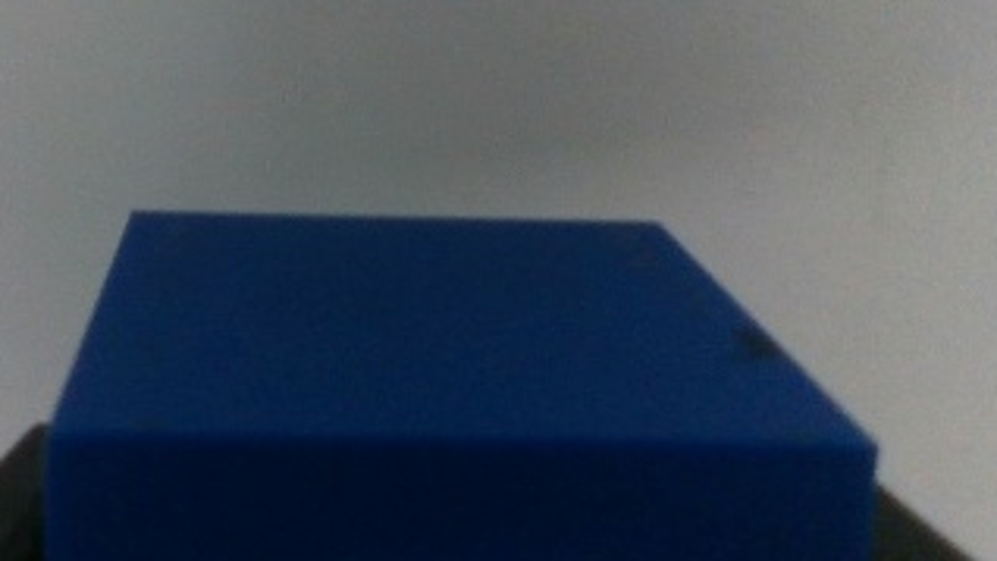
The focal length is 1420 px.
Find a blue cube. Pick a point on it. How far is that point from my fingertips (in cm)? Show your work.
Where the fingertips would meet: at (408, 547), depth ≈ 11.9 cm
Blue cube: at (459, 481), depth ≈ 9.6 cm
Ahead = object depth − fingertip depth = 9.6 − 11.9 = -2.3 cm
Right of the fingertips ≈ 0.2 cm
Down from the fingertips ≈ -1.0 cm
Total distance = √(ahead² + right² + down²) = √((-2.3)² + 0.2² + (-1.0)²) = 2.5 cm
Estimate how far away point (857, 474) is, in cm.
9.9
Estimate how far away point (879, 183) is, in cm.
21.5
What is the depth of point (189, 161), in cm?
20.3
